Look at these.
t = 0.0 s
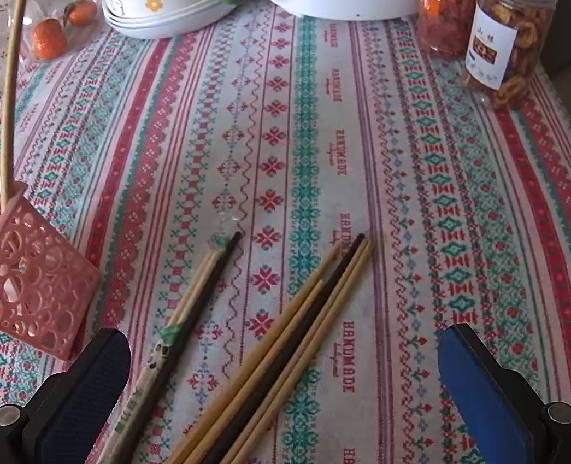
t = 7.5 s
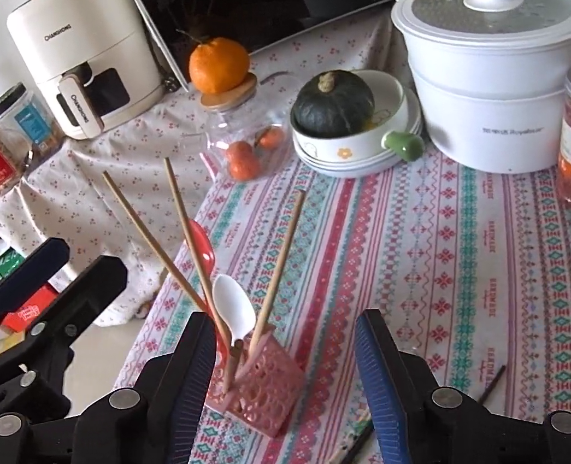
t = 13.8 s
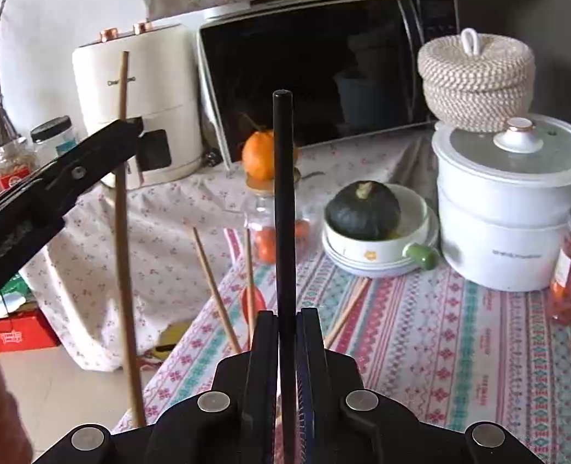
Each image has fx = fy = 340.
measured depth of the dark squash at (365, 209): 54.6 centimeters.
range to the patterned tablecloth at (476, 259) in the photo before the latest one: 37.3 centimeters.
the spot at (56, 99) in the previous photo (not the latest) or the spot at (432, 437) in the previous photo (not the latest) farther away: The spot at (56, 99) in the previous photo (not the latest).
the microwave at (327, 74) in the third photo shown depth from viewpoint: 64.6 centimeters.
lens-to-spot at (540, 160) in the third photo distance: 41.3 centimeters.
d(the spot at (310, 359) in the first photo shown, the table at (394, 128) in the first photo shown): 18.0 centimeters.
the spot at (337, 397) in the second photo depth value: 33.6 centimeters.
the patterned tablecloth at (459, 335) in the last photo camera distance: 45.4 centimeters.
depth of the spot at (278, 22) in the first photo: 37.4 centimeters.
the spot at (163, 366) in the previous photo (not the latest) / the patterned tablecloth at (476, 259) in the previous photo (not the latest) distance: 36.0 centimeters.
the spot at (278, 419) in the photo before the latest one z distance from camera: 33.1 centimeters.
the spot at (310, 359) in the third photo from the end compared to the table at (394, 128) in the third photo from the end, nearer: The spot at (310, 359) in the third photo from the end.
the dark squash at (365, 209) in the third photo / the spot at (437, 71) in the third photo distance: 21.5 centimeters.
